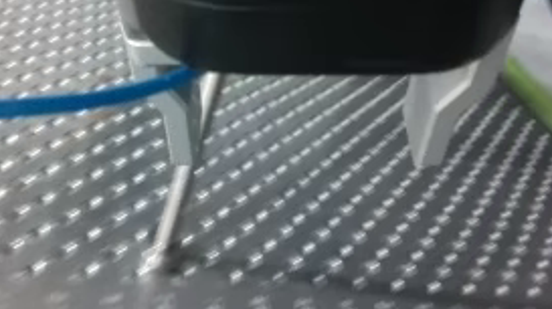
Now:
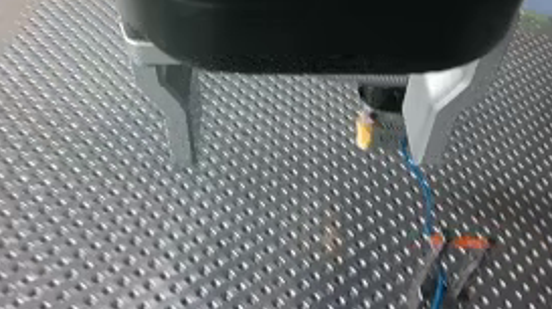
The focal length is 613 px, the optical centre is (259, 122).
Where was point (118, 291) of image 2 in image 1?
out of view
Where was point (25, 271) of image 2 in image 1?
out of view
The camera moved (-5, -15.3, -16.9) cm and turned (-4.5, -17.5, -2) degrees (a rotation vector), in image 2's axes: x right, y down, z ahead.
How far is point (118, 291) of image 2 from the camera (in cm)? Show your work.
Same point in image 1: out of view, so can't triangulate
Depth ≈ 46.8 cm
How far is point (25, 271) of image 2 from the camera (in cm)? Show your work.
Same point in image 1: out of view, so can't triangulate
Depth ≈ 47.0 cm
